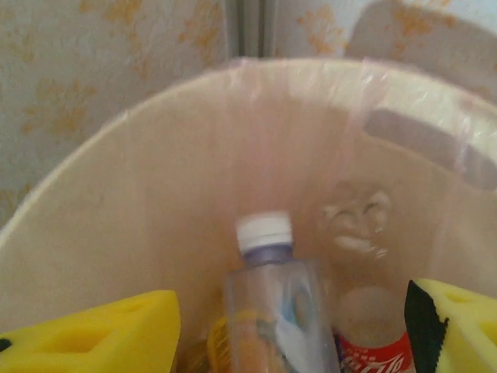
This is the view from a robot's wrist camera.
From the wrist camera, does the red-labelled bottle at <373, 352> show up left or right of the gripper? Tell me briefly.
Easy: right.

gripper cam: up or down to line up with the red-labelled bottle at <373, 352>? Tell me briefly.
Go down to aim at the red-labelled bottle at <373, 352>.

If the gripper moves 20 centimetres in the direction it points, is it still short of the red-labelled bottle at <373, 352>, or not?
no

